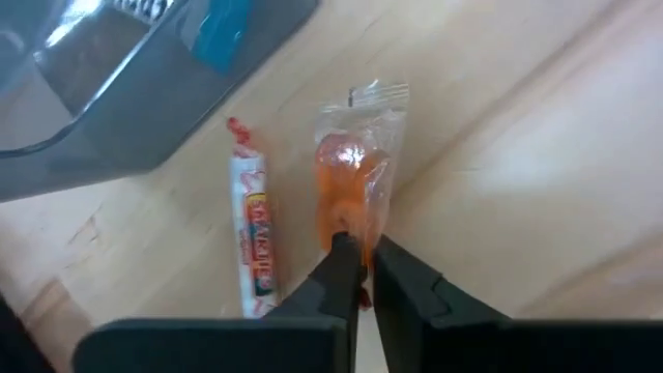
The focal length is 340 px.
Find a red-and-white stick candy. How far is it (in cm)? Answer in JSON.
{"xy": [254, 244], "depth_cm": 11.7}
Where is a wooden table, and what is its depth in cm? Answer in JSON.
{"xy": [539, 155], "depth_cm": 10.1}
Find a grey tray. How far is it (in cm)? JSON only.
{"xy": [155, 93], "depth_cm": 9.4}
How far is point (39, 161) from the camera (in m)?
0.084
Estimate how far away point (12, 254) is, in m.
0.156
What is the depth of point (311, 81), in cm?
11.5
